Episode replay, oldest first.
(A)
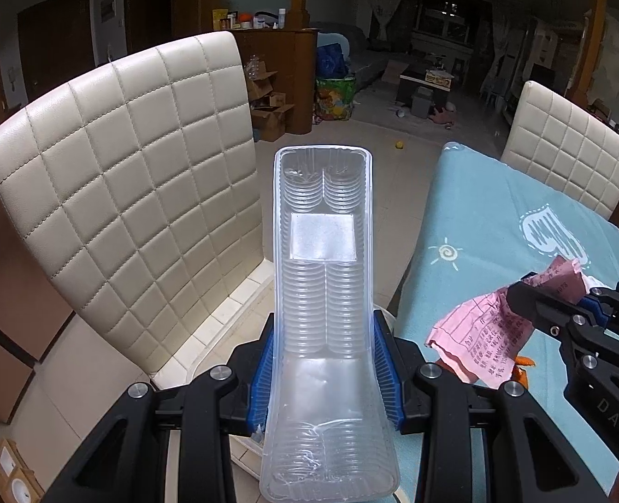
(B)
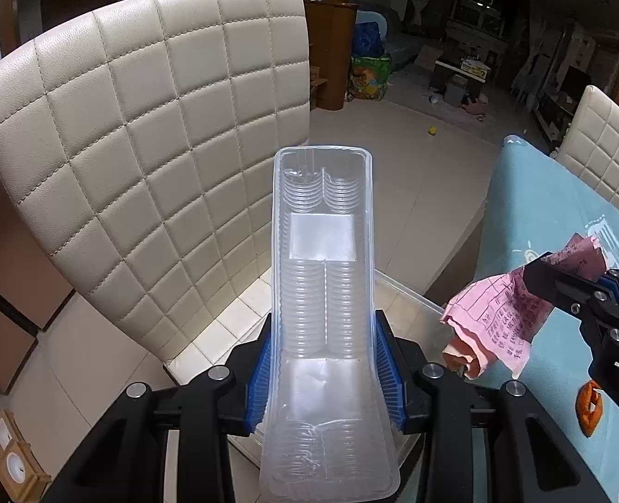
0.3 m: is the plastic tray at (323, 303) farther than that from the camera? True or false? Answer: false
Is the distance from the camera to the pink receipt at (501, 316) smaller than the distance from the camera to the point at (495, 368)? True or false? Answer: true
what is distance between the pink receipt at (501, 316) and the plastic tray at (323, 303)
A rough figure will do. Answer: 0.1 m
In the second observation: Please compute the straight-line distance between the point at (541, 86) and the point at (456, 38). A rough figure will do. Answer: 2.1 m
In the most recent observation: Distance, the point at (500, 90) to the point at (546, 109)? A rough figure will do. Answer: 1.3 m
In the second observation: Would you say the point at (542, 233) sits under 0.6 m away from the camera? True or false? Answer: true
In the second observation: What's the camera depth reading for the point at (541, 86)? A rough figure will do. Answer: 2.9 m
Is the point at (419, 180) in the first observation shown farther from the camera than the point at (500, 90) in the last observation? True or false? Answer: false
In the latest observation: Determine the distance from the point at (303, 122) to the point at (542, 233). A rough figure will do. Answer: 0.4 m
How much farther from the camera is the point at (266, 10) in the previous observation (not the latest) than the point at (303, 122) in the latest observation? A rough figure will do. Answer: 1.2 m
